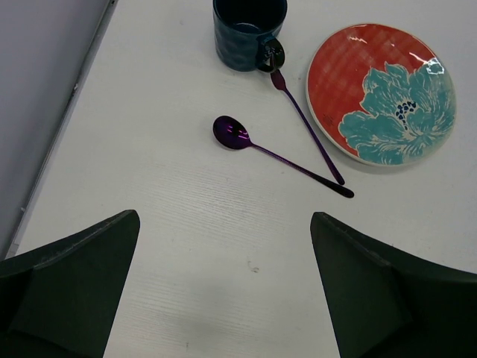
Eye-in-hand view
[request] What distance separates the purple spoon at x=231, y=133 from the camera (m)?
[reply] 0.372 meters
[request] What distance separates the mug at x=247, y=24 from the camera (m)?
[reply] 0.418 meters
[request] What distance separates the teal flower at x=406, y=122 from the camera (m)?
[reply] 0.405 meters
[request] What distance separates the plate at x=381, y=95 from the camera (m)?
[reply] 0.411 meters
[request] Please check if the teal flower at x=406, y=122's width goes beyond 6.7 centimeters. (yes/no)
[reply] yes
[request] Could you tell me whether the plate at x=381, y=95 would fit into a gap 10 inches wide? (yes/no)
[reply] yes
